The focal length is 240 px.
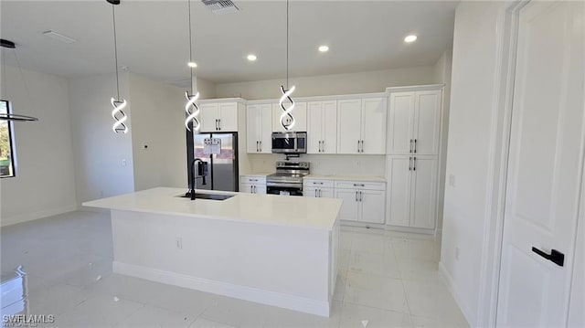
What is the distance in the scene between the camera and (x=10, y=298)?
231cm

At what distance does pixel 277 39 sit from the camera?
3.26m

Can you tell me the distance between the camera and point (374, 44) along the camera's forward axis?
339cm

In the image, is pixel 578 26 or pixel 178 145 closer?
pixel 578 26

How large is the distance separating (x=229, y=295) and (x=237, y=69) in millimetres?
3800

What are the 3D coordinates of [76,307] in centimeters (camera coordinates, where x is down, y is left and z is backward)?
(131, 197, -217)

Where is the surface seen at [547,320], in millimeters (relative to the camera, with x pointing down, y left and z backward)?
(826, -1345, -1257)

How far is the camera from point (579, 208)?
1076 millimetres

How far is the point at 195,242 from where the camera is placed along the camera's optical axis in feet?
7.94

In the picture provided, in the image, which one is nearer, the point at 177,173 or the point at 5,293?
the point at 5,293

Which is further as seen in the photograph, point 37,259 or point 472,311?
point 37,259

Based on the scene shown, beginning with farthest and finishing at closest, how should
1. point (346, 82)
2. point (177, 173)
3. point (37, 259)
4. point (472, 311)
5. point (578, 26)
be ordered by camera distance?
point (177, 173) > point (346, 82) > point (37, 259) > point (472, 311) > point (578, 26)

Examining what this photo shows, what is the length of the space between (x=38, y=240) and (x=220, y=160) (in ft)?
9.83

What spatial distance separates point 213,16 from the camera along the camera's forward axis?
2.70 m

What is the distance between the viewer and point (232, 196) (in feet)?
9.23

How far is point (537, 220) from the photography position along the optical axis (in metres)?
1.34

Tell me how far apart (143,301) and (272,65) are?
3.82 m

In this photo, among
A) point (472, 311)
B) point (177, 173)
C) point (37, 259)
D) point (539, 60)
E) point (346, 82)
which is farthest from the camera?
point (177, 173)

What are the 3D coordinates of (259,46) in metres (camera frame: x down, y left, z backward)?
(-1.72, 0.49, -3.47)

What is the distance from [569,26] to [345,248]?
301cm

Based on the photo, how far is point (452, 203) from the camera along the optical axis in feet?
8.11

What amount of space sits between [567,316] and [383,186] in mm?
3024

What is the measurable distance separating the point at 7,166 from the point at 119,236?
3782mm
